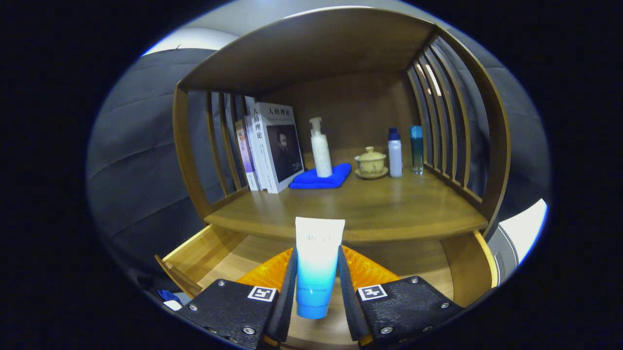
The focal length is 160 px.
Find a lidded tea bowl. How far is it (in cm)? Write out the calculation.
Location: (371, 163)
Endpoints: (356, 163), (385, 162)
Span in pixels = sqrt((385 - 356)^2 + (163 - 162)^2) = 29 px
True span ≈ 7.0 cm
Depth = focal length * true span / span in pixels = 160 * 7.0 / 29 = 38.6 cm
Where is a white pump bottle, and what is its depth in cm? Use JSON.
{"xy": [320, 148], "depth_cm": 40.3}
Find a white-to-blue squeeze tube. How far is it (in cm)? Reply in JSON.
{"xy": [317, 258], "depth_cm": 13.0}
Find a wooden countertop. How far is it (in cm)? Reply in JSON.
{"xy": [379, 209], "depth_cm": 23.6}
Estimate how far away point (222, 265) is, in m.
0.274
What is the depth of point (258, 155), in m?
0.382
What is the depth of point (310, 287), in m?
0.116
